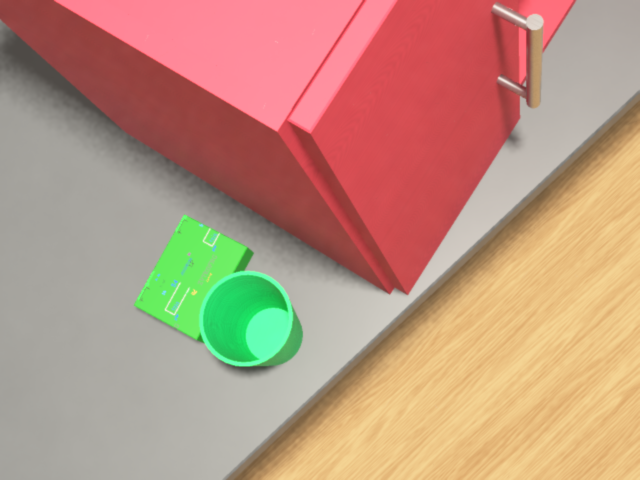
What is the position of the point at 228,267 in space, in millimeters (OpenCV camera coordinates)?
(-82, 25, 1022)

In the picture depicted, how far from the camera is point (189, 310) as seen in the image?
1020 mm

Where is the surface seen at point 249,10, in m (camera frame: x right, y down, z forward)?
(-0.036, -0.116, 0.575)

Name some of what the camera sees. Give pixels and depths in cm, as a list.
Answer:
- cup (250,321): 103.2 cm

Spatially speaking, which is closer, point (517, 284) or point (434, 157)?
point (434, 157)

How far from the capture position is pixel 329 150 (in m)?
0.596

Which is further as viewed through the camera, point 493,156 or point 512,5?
point 493,156

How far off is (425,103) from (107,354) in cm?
47.0

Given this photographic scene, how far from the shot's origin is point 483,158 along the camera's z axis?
0.979 m

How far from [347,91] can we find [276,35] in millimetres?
45

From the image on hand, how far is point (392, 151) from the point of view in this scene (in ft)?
2.319

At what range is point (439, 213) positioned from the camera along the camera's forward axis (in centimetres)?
93.9

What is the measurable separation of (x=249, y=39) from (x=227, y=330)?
0.454 metres

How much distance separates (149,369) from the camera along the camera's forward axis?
1043mm

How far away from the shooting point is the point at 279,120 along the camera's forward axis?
55.9 centimetres

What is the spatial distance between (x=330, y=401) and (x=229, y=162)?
921 mm

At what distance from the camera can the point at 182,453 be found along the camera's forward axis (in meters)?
1.021

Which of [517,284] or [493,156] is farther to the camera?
[517,284]
